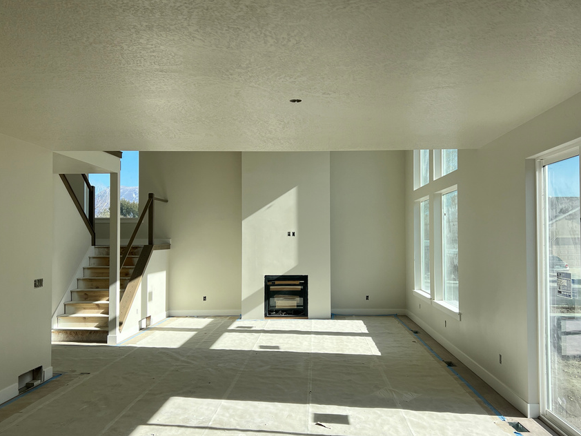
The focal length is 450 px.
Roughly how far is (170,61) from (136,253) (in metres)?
6.68

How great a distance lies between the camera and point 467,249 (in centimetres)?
548

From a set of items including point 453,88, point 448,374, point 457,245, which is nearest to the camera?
point 453,88

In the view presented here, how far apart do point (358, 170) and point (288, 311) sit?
3.26 m

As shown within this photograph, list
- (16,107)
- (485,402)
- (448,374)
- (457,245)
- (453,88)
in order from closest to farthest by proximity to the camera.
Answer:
(453,88)
(16,107)
(485,402)
(448,374)
(457,245)

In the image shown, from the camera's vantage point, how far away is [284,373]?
5.26 m

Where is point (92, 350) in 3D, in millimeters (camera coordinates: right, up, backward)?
(-2802, -1884, -6468)

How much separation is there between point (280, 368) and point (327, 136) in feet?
9.35

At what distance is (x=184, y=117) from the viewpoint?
3.86 m

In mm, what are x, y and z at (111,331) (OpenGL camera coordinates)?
(-2669, -1700, -6825)

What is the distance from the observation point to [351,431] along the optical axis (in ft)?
11.8

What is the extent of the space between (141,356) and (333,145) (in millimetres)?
3823

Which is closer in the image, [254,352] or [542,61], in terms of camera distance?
[542,61]

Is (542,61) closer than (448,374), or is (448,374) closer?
(542,61)

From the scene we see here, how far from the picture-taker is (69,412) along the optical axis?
164 inches

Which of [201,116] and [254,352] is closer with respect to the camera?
[201,116]

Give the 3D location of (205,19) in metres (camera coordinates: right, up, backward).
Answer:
(-0.38, 0.89, -2.09)

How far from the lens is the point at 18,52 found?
249cm

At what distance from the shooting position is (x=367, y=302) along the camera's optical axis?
9354mm

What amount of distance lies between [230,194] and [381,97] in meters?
6.40

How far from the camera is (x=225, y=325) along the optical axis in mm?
8288

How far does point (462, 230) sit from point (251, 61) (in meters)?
4.03

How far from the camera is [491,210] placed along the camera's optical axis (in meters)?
4.70
